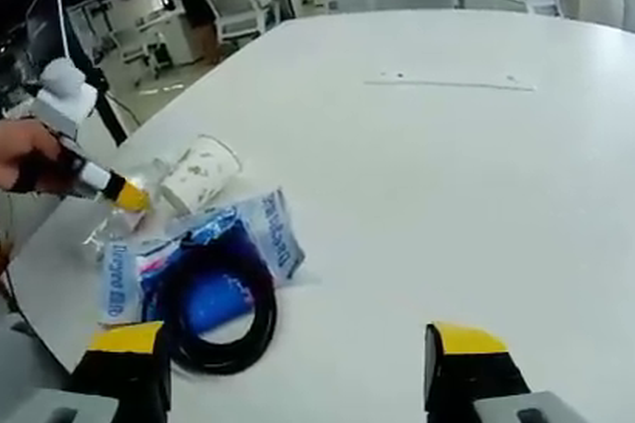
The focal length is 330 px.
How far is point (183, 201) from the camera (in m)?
0.334
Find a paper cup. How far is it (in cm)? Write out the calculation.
Position in the image: (206, 167)
Edges: (181, 157), (217, 193)
Span in pixels = √((217 − 181)² + (193 − 157)²) = 51 px
True span ≈ 5.8 cm
Distance from the camera = focal length × true span / span in pixels = 330 × 5.8 / 51 = 37.5 cm
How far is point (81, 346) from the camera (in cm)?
25.1
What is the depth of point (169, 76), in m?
3.914
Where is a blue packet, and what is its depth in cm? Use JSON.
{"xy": [209, 300], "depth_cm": 25.3}
